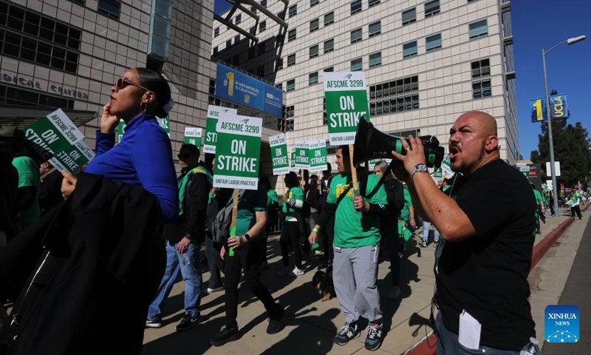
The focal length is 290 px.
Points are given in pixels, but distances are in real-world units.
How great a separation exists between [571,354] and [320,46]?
36.6 metres

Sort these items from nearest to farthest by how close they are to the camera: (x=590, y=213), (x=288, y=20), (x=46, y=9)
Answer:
(x=46, y=9) < (x=590, y=213) < (x=288, y=20)

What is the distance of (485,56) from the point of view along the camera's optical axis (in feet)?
81.4

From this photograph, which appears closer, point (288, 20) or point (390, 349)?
point (390, 349)

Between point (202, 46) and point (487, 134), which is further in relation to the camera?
point (202, 46)

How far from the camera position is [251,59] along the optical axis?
42.3m

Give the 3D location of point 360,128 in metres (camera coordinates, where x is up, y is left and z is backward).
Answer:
(0.35, -0.47, -2.12)

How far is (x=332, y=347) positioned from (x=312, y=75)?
35517mm

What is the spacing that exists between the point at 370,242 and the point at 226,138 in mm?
2095

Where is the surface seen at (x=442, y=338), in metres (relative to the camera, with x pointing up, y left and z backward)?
(-0.92, -0.84, -1.68)

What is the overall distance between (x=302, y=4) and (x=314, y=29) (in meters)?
4.48

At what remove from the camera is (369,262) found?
3.18 metres

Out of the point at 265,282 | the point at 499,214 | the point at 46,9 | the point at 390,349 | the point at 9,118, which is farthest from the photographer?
the point at 46,9

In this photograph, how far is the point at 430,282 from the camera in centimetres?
528

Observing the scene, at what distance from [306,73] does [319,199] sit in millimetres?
31275

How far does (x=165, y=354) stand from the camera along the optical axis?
9.73 feet

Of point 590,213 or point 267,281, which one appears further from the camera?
point 590,213

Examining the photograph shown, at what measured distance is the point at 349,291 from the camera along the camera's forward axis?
10.9ft

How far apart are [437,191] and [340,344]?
235 cm

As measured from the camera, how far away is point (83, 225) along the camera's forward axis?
1103mm

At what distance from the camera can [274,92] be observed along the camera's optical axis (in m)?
32.1

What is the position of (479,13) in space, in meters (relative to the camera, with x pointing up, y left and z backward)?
(13.95, -15.65, -25.14)

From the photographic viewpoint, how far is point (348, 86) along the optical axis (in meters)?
4.13
